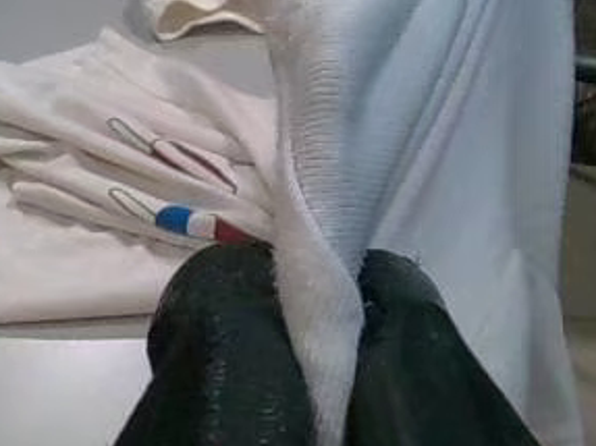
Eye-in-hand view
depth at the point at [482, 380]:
66 millimeters
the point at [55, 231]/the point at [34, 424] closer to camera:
the point at [34, 424]
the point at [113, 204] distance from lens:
358 millimeters
